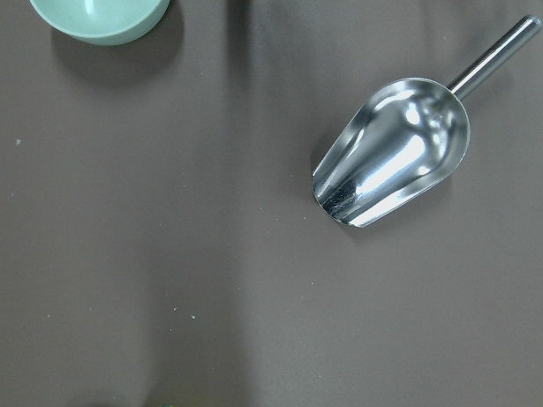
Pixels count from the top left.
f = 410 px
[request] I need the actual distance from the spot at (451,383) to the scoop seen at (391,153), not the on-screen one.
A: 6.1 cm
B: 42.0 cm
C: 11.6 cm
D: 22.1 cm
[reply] D
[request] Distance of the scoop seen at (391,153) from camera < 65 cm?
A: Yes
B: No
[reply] A
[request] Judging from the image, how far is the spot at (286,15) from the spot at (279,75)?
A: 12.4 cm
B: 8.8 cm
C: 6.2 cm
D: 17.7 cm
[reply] C
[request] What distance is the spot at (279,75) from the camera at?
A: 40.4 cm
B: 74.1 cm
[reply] A
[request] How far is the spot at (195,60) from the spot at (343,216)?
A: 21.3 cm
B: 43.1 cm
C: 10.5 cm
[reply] A
